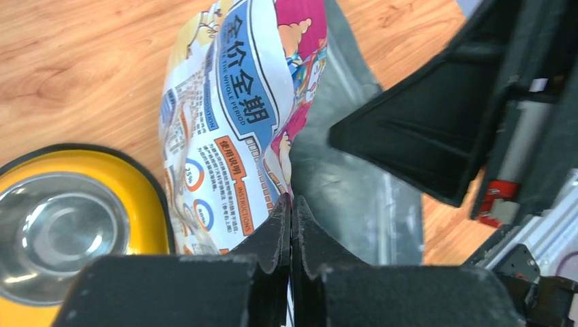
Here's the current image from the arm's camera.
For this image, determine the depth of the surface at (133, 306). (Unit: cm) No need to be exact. 3 cm
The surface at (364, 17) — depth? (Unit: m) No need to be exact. 0.50 m
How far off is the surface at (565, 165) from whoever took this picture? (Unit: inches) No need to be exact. 4 in
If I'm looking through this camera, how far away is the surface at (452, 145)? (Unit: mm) 127 mm
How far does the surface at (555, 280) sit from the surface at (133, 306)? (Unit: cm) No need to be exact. 57 cm
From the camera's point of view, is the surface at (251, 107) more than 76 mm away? yes
